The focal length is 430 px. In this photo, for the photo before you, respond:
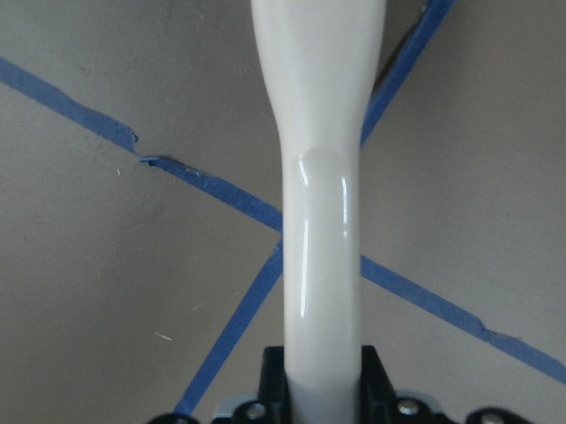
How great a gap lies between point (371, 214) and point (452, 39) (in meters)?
0.080

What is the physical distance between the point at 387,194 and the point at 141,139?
0.374 ft

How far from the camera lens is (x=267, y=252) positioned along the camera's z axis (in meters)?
0.212

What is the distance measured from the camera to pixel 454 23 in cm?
16.7

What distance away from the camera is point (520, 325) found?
0.215 m

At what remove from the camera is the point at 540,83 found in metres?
0.174

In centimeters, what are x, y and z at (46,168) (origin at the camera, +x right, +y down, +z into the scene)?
(-11.1, -2.1, 20.6)

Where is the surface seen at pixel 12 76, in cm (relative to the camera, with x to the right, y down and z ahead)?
(-11.9, -6.0, 19.2)

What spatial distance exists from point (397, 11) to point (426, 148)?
0.187 feet

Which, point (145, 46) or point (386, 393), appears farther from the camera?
point (145, 46)

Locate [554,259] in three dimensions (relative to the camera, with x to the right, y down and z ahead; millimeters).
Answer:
(128, 22, 201)

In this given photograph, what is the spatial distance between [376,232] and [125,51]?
0.137 meters

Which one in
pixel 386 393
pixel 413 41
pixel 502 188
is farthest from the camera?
pixel 502 188

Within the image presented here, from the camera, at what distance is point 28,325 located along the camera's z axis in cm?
23.9

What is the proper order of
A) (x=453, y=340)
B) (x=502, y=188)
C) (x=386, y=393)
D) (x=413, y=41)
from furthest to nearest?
(x=453, y=340)
(x=502, y=188)
(x=413, y=41)
(x=386, y=393)

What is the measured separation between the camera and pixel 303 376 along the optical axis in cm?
12.8

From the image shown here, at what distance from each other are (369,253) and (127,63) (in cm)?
13.8

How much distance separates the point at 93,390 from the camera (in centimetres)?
25.2

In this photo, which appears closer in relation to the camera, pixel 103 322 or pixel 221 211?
pixel 221 211

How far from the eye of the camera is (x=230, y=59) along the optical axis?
7.17 inches

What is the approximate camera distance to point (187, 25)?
179 mm

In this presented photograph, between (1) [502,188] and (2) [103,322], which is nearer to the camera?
(1) [502,188]

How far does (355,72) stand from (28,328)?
224 mm
